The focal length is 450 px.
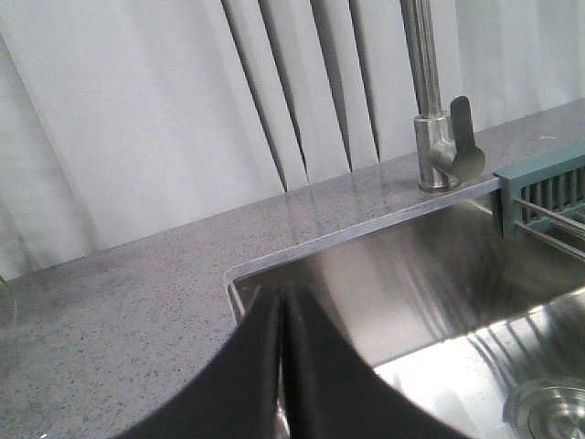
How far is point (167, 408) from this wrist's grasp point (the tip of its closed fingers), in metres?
0.059

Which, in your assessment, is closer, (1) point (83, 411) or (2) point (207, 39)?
(1) point (83, 411)

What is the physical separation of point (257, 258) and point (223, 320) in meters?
0.113

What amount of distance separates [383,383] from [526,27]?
0.806 meters

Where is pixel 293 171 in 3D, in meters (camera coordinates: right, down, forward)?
(0.018, -0.044, 0.700)

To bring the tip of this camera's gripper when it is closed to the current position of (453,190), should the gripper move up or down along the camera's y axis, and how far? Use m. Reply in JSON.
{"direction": "up", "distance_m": 0.041}

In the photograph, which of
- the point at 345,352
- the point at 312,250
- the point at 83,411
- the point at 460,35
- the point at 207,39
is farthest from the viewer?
the point at 460,35

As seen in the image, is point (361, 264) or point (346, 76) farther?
point (346, 76)

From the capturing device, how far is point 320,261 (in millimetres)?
538

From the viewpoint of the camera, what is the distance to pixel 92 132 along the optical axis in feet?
1.993

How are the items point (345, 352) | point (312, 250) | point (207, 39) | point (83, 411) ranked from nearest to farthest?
point (345, 352) < point (83, 411) < point (312, 250) < point (207, 39)

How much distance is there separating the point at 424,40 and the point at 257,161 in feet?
0.939

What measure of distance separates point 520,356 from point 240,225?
0.389 m

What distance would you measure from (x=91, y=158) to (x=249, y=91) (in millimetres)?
237

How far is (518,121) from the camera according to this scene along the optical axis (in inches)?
29.14

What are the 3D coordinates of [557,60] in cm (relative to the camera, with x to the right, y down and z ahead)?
(46.3, -23.4, 76.2)

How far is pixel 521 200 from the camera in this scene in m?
0.552

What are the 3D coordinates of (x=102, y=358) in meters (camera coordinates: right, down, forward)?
(-0.166, 0.148, 0.418)

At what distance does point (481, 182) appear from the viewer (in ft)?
1.859

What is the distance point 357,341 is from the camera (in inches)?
22.58

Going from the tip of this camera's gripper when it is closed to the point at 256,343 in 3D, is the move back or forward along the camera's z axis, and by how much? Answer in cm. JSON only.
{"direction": "back", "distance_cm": 3.6}

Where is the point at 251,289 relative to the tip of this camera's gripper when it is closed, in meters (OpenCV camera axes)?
(-0.036, 0.074, 0.401)

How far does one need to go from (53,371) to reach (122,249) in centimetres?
24.7

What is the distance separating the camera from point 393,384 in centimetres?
55.2

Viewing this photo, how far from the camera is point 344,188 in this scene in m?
0.664

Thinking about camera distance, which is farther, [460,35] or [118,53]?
[460,35]

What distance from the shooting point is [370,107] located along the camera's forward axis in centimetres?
69.1
